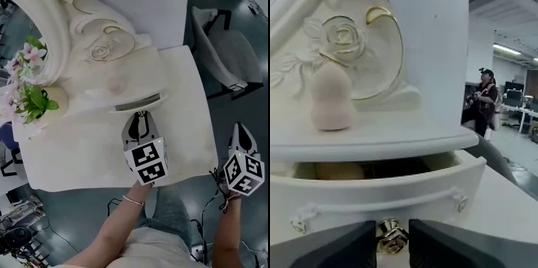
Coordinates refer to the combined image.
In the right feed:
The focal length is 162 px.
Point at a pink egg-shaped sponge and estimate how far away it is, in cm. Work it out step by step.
Position in the image: (331, 99)
Edges: (311, 97), (349, 96)
Span in the image = sqrt((349 - 311)**2 + (97 - 96)**2) = 38 px
Physical span ~ 3.2 cm
Distance from the camera = focal length * physical span / span in the image = 162 * 3.2 / 38 = 13.6 cm
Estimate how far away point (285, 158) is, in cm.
10.2
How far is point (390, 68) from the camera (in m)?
0.22
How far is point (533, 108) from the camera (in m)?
3.88
